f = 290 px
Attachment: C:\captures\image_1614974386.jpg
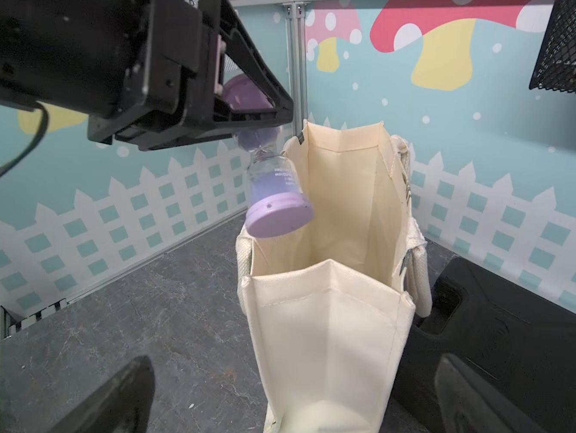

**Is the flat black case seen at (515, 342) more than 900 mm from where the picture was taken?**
no

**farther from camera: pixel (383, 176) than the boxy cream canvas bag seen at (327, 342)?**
yes

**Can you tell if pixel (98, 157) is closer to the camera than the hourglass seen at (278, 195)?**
no

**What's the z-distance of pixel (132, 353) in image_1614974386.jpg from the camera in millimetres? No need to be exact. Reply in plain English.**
Its depth is about 455 mm.

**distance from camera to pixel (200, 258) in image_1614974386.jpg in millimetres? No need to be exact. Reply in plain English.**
610 mm or so.

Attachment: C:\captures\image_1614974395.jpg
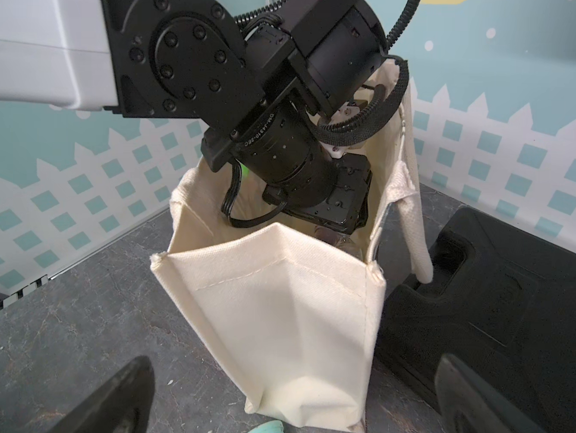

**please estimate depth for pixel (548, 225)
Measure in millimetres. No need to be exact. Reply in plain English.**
I'd estimate 450 mm.

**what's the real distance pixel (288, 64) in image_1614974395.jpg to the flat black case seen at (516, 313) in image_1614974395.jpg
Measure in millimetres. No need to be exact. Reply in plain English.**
Estimated: 323 mm.

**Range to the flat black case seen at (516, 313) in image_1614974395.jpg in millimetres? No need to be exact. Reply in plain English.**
It's roughly 296 mm from the lens.

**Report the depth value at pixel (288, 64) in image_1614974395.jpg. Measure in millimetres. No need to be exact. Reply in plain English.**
167 mm, roughly.

